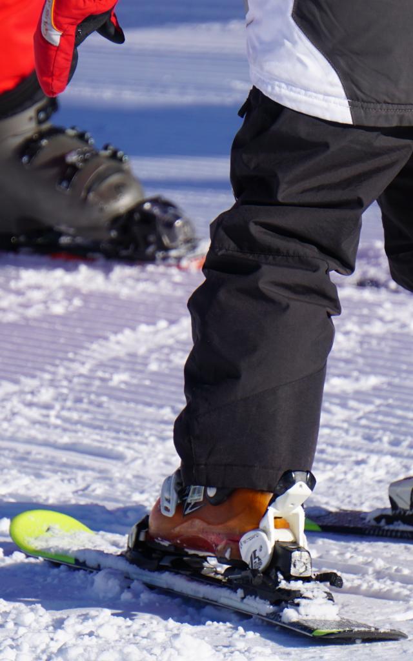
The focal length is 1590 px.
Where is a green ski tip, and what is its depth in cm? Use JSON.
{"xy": [42, 529], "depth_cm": 236.6}
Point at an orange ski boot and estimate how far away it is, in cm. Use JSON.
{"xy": [230, 523], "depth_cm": 212.5}
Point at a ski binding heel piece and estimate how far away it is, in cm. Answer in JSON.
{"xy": [279, 535], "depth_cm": 208.8}
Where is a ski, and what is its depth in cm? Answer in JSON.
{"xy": [191, 579], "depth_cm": 217.9}
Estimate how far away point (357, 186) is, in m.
2.084
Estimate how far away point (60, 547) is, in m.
2.315
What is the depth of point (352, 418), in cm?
303.3
